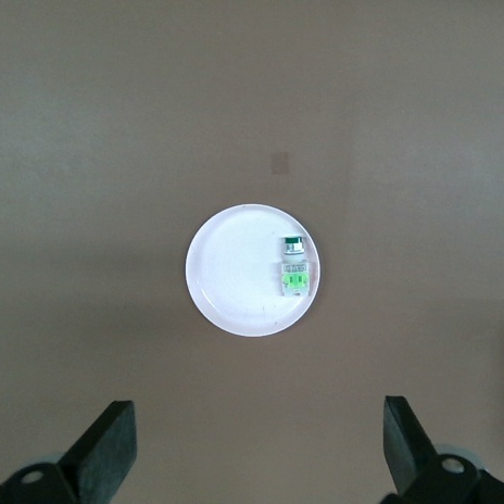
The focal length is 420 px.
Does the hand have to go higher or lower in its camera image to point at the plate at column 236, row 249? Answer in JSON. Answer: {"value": "up"}
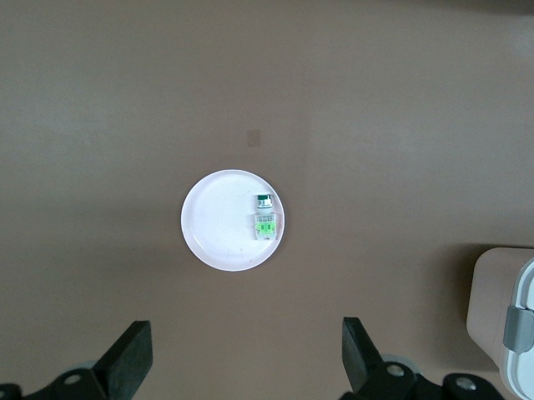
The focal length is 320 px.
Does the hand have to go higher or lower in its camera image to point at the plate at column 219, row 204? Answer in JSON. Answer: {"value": "up"}
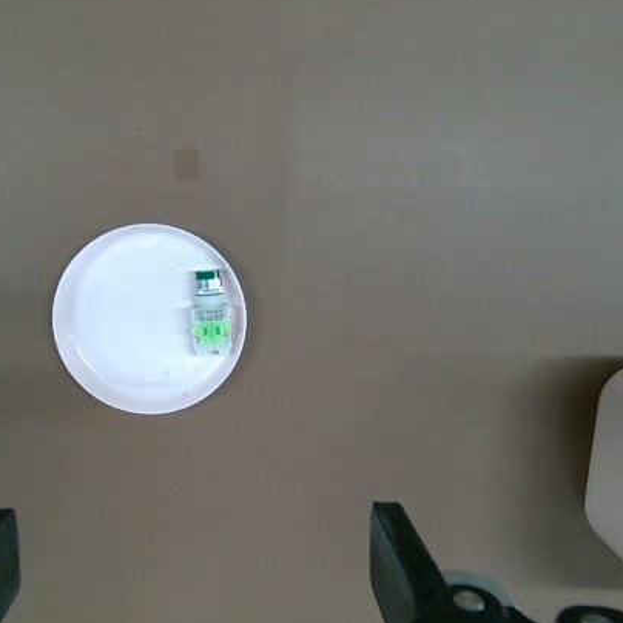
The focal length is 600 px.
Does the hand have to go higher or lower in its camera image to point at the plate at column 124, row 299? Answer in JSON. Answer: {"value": "up"}
